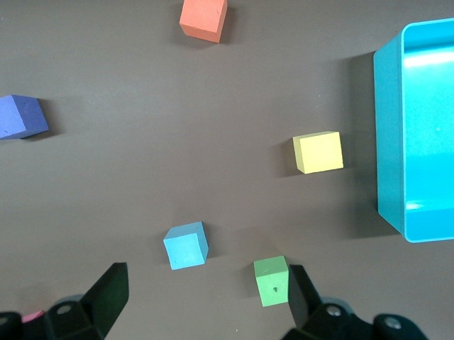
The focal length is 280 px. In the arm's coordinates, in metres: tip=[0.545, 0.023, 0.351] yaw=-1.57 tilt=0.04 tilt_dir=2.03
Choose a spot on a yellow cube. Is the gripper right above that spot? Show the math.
Yellow cube: at (317, 150)
Where the gripper would land: (228, 177)
Offset right in the image ≈ 0.146 m
Offset up in the image ≈ 0.052 m
Image right, in the arm's axes = (cos(yaw), sin(yaw)) = (cos(-1.57), sin(-1.57)) = (0.001, -1.000)
Image up, in the arm's axes = (-sin(yaw), cos(yaw)) = (1.000, 0.001)
Move = offset right × image right + offset up × image up = 0.146 × (0.001, -1.000) + 0.052 × (1.000, 0.001) = (0.052, -0.146) m
Target = tip + move = (0.545, 0.023) + (0.052, -0.146) = (0.597, -0.123) m
Distance to move = √(0.052² + (-0.146)²) = 0.155 m
Lined up (within 0.02 m)? 0.155 ≥ 0.02, so no
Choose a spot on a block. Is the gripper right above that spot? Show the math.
Block: at (185, 241)
Where the gripper would land: (228, 177)
Offset right in the image ≈ -0.074 m
Offset up in the image ≈ -0.102 m
Image right, in the arm's axes = (cos(yaw), sin(yaw)) = (cos(-1.57), sin(-1.57)) = (0.001, -1.000)
Image up, in the arm's axes = (-sin(yaw), cos(yaw)) = (1.000, 0.001)
Move = offset right × image right + offset up × image up = -0.074 × (0.001, -1.000) + (-0.102) × (1.000, 0.001) = (-0.102, 0.074) m
Target = tip + move = (0.545, 0.023) + (-0.102, 0.074) = (0.443, 0.097) m
Distance to move = √((-0.102)² + 0.074²) = 0.126 m
Lined up (within 0.02 m)? 0.126 ≥ 0.02, so no
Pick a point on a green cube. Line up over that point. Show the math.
Green cube: at (272, 270)
Where the gripper would land: (228, 177)
Offset right in the image ≈ 0.078 m
Offset up in the image ≈ -0.168 m
Image right, in the arm's axes = (cos(yaw), sin(yaw)) = (cos(-1.57), sin(-1.57)) = (0.001, -1.000)
Image up, in the arm's axes = (-sin(yaw), cos(yaw)) = (1.000, 0.001)
Move = offset right × image right + offset up × image up = 0.078 × (0.001, -1.000) + (-0.168) × (1.000, 0.001) = (-0.168, -0.078) m
Target = tip + move = (0.545, 0.023) + (-0.168, -0.078) = (0.377, -0.055) m
Distance to move = √((-0.168)² + (-0.078)²) = 0.185 m
Already lined up (within 0.02 m)? 0.185 ≥ 0.02, so no
